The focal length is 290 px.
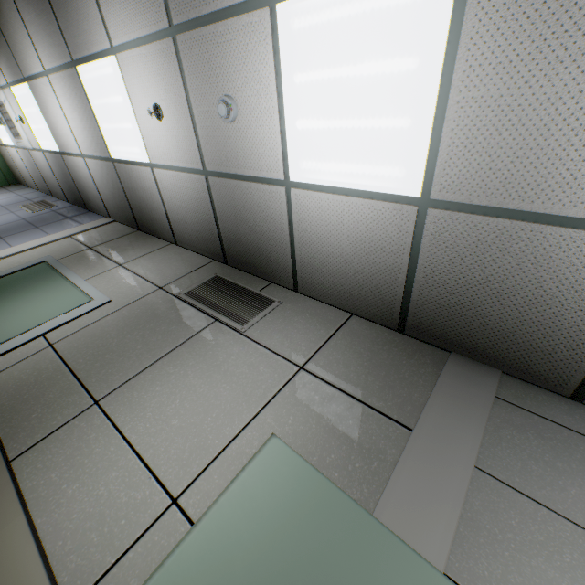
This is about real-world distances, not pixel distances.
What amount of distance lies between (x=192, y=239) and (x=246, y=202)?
4.04 ft

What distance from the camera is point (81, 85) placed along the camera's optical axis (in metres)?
3.40

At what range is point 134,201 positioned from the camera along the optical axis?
402 centimetres

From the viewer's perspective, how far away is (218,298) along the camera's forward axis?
2768 millimetres

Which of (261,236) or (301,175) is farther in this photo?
(261,236)

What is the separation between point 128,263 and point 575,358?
4080mm

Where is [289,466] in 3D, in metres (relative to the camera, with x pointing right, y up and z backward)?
(-0.01, -0.76, -1.27)

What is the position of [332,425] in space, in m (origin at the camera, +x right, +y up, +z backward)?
(0.23, -0.75, -1.66)

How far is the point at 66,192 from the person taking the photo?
582cm

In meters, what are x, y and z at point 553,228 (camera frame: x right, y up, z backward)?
(1.20, 0.29, -1.34)

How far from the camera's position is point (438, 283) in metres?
1.82

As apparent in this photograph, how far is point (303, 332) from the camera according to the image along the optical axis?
231 cm

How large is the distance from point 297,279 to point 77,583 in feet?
7.10

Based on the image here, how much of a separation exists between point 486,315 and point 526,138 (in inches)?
37.0

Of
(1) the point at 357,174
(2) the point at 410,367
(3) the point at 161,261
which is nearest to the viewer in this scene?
(1) the point at 357,174

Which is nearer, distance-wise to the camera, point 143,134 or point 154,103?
point 154,103

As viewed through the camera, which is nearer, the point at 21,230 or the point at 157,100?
the point at 157,100

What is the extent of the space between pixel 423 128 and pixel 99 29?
3.18m

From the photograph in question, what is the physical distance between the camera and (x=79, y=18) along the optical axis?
281cm

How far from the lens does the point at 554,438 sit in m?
1.50

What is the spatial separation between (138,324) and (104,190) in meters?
3.11

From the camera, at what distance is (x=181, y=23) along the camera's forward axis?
210 centimetres

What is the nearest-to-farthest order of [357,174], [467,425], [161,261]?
[467,425], [357,174], [161,261]
